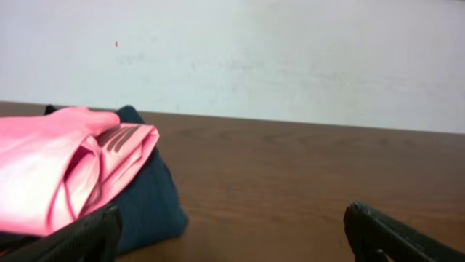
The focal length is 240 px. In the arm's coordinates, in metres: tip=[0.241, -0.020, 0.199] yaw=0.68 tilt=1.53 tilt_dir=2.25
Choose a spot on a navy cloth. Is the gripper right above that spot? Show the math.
Navy cloth: at (154, 217)
Spot straight below the gripper: below the image
Gap right in the image ≈ -0.074 m
Gap up in the image ≈ 0.132 m
Image right, in the arm's axes = (cos(yaw), sin(yaw)) = (cos(0.68), sin(0.68)) = (0.778, 0.629)
Image up, in the arm's axes = (-sin(yaw), cos(yaw)) = (-0.629, 0.778)
Move = gap right × image right + gap up × image up = -0.074 × (0.778, 0.629) + 0.132 × (-0.629, 0.778) = (-0.141, 0.056) m
New position = tip + move = (0.241, -0.020) + (-0.141, 0.056) = (0.100, 0.036) m
Distance to move = √((-0.141)² + 0.056²) = 0.152 m
Lined up (within 0.02 m)? 0.152 ≥ 0.02, so no
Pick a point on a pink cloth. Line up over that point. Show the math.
Pink cloth: at (75, 153)
Spot straight below the gripper: below the image
Gap right in the image ≈ -0.155 m
Gap up in the image ≈ 0.134 m
Image right, in the arm's axes = (cos(yaw), sin(yaw)) = (cos(0.68), sin(0.68)) = (0.778, 0.629)
Image up, in the arm's axes = (-sin(yaw), cos(yaw)) = (-0.629, 0.778)
Move = gap right × image right + gap up × image up = -0.155 × (0.778, 0.629) + 0.134 × (-0.629, 0.778) = (-0.205, 0.007) m
New position = tip + move = (0.241, -0.020) + (-0.205, 0.007) = (0.036, -0.013) m
Distance to move = √((-0.205)² + 0.007²) = 0.205 m
Lined up already (within 0.02 m)? 0.205 ≥ 0.02, so no
